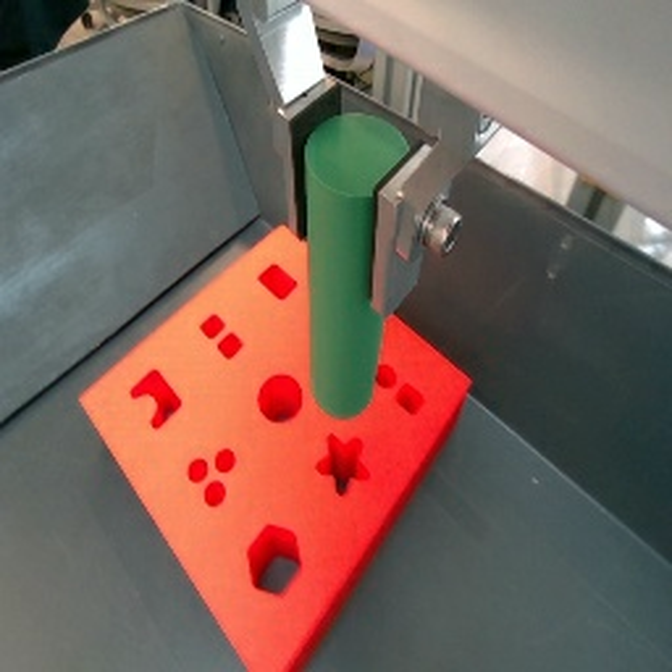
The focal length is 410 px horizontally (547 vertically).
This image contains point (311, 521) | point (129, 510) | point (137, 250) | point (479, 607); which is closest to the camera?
point (311, 521)

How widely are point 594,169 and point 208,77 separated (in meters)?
0.51

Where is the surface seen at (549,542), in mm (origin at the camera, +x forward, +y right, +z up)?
(322, 176, -123)

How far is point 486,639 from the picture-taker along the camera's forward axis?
0.947 feet

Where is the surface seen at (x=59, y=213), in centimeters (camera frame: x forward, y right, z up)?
(40.0, -26.6, 9.0)

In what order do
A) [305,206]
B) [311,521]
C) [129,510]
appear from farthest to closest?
[129,510] → [311,521] → [305,206]

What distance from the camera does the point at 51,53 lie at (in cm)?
41.1

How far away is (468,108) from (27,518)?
0.39 meters

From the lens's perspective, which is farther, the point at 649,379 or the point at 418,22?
the point at 649,379

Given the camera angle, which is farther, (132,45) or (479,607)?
(132,45)

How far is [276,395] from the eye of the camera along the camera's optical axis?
13.63 inches

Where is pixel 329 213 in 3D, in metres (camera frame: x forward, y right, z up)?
(0.120, 0.000, 0.027)

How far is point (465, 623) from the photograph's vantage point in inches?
11.56

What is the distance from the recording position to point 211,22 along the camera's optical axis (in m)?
0.45

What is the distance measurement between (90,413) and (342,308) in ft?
0.87

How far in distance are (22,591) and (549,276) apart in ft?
1.42

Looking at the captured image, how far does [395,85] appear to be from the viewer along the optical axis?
0.41m

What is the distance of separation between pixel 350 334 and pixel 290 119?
2.34 inches

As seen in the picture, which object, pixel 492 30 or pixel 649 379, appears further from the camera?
pixel 649 379

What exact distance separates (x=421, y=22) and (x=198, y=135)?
17.91 inches

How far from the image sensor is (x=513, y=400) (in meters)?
0.36

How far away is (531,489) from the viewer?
34.3cm

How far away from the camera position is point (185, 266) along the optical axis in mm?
451
